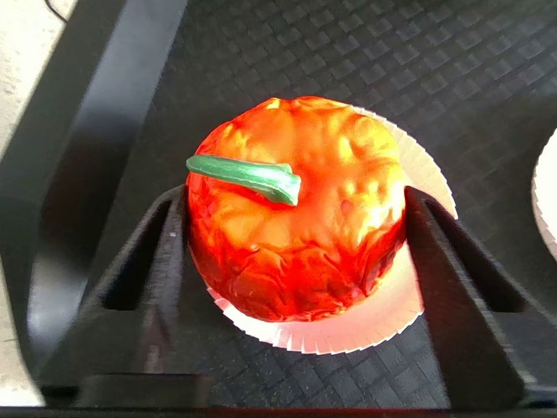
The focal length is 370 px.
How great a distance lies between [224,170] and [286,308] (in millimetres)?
39

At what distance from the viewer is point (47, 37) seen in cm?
22.9

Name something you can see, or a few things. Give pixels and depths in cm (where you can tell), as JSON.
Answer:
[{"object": "orange-red pumpkin", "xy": [299, 244], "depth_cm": 9.1}, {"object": "black tray", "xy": [299, 46]}, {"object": "white paper plate", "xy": [357, 330]}]

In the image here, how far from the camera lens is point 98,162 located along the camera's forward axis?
192 mm

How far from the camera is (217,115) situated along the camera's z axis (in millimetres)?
223

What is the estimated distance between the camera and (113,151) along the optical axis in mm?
198

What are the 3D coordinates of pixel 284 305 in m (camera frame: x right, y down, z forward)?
(0.001, 0.025, 0.097)

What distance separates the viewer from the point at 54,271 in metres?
0.174

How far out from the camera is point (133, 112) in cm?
21.0

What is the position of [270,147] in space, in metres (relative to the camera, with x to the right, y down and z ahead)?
(-0.002, -0.017, 0.101)

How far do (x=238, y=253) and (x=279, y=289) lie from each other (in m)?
0.014

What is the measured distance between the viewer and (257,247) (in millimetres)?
91

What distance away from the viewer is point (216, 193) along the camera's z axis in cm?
9.8
